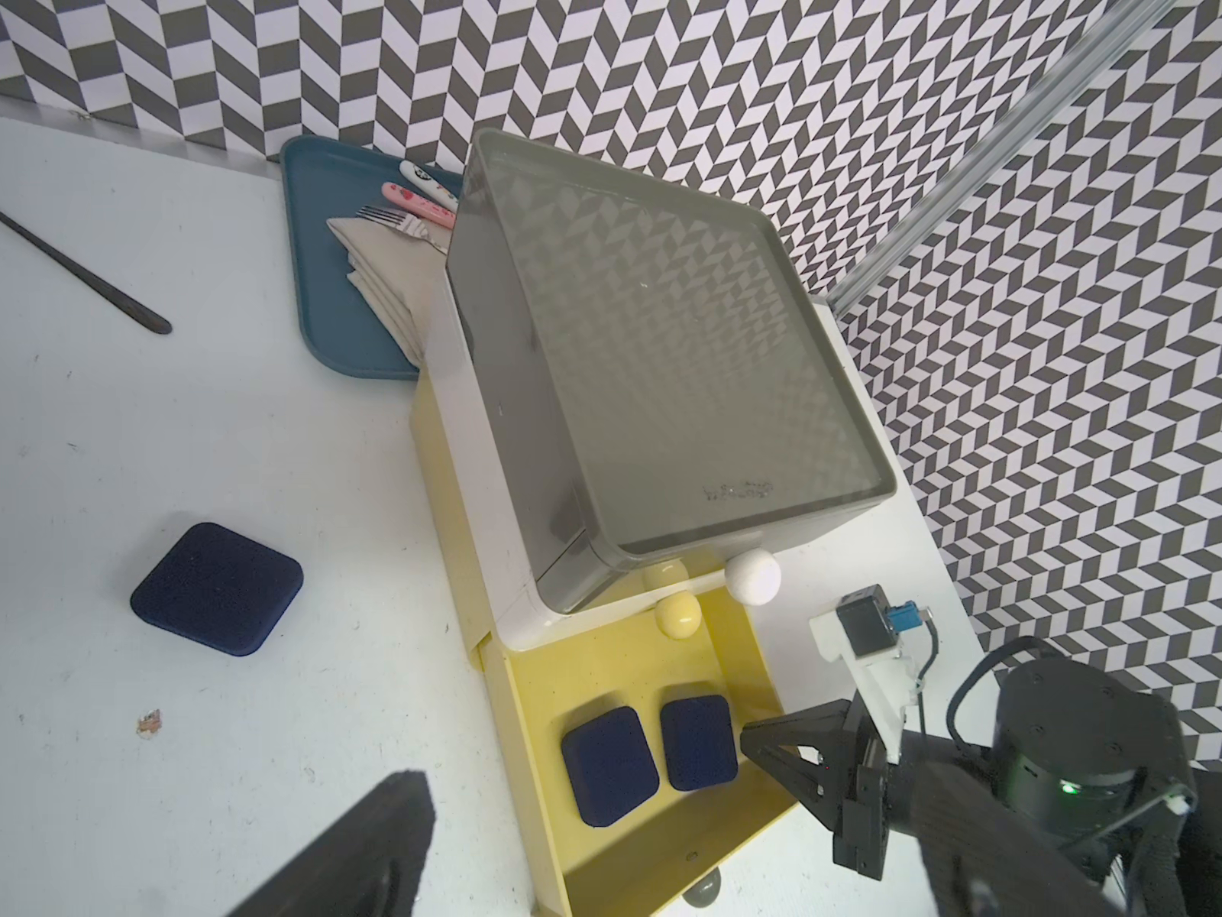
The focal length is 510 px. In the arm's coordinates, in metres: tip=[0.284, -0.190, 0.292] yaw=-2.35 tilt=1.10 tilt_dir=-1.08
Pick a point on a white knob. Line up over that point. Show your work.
White knob: pixel (754, 575)
Going straight down, the gripper lands at: (406, 814)
Offset right in the picture ≈ 0.118 m
Offset up in the picture ≈ 0.098 m
Picture right, in the arm's axes = (cos(yaw), sin(yaw)) = (cos(-2.35), sin(-2.35)) = (-0.703, -0.711)
Picture up, in the arm's axes = (-sin(yaw), cos(yaw)) = (0.711, -0.703)
Move = offset right · picture right + offset up · picture up = 0.118 · (-0.703, -0.711) + 0.098 · (0.711, -0.703) = (-0.013, -0.153) m
Target = tip + move = (0.284, -0.190) + (-0.013, -0.153) = (0.271, -0.343) m
Distance to move = √((-0.013)² + (-0.153)²) = 0.154 m
Lined up already (within 0.02 m)? 0.154 ≥ 0.02, so no
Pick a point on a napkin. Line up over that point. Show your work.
Napkin: pixel (398, 265)
Going straight down, the gripper lands at: (406, 814)
Offset right in the picture ≈ -0.093 m
Offset up in the picture ≈ 0.348 m
Picture right, in the arm's axes = (cos(yaw), sin(yaw)) = (cos(-2.35), sin(-2.35)) = (-0.703, -0.711)
Picture up, in the arm's axes = (-sin(yaw), cos(yaw)) = (0.711, -0.703)
Move = offset right · picture right + offset up · picture up = -0.093 · (-0.703, -0.711) + 0.348 · (0.711, -0.703) = (0.313, -0.179) m
Target = tip + move = (0.284, -0.190) + (0.313, -0.179) = (0.597, -0.369) m
Distance to move = √(0.313² + (-0.179)²) = 0.361 m
Lined up already (within 0.02 m)? 0.361 ≥ 0.02, so no
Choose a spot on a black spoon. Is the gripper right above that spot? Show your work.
Black spoon: pixel (138, 313)
Going straight down, the gripper lands at: (406, 814)
Offset right in the picture ≈ -0.217 m
Offset up in the picture ≈ 0.250 m
Picture right, in the arm's axes = (cos(yaw), sin(yaw)) = (cos(-2.35), sin(-2.35)) = (-0.703, -0.711)
Picture up, in the arm's axes = (-sin(yaw), cos(yaw)) = (0.711, -0.703)
Move = offset right · picture right + offset up · picture up = -0.217 · (-0.703, -0.711) + 0.250 · (0.711, -0.703) = (0.330, -0.021) m
Target = tip + move = (0.284, -0.190) + (0.330, -0.021) = (0.614, -0.211) m
Distance to move = √(0.330² + (-0.021)²) = 0.331 m
Lined up (within 0.02 m)? 0.331 ≥ 0.02, so no
